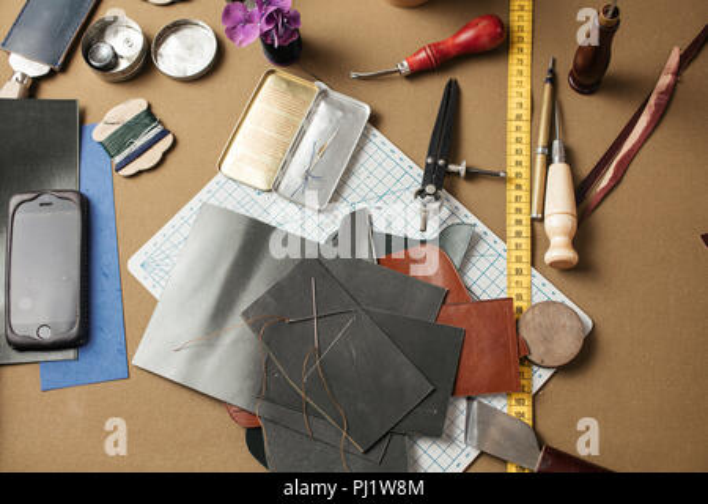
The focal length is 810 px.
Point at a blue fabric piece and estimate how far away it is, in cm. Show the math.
Pixel: (99, 285)
Edges: (93, 125), (93, 380)
Apparent size = 380 - 125 = 255 px
True size ≈ 19.6 cm
Distance from the camera = focal length * true size / apparent size = 810 * 19.6 / 255 = 62.3 cm
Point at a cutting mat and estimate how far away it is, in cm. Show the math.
Pixel: (389, 214)
Edges: (213, 180), (587, 331)
Apparent size = sqrt((587 - 213)^2 + (331 - 180)^2) = 403 px
True size ≈ 31.3 cm
Distance from the camera = focal length * true size / apparent size = 810 * 31.3 / 403 = 62.9 cm
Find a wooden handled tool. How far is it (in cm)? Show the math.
Pixel: (560, 208)
Edges: (556, 103), (562, 268)
Apparent size = sqrt((562 - 556)^2 + (268 - 103)^2) = 165 px
True size ≈ 12.2 cm
Distance from the camera = focal length * true size / apparent size = 810 * 12.2 / 165 = 59.9 cm
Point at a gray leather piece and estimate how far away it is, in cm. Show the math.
Pixel: (227, 293)
Edges: (132, 359), (435, 287)
Apparent size = sqrt((435 - 132)^2 + (359 - 287)^2) = 311 px
True size ≈ 23.5 cm
Distance from the camera = focal length * true size / apparent size = 810 * 23.5 / 311 = 61.2 cm
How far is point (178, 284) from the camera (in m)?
0.621
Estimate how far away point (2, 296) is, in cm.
62.0
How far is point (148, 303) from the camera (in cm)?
62.6
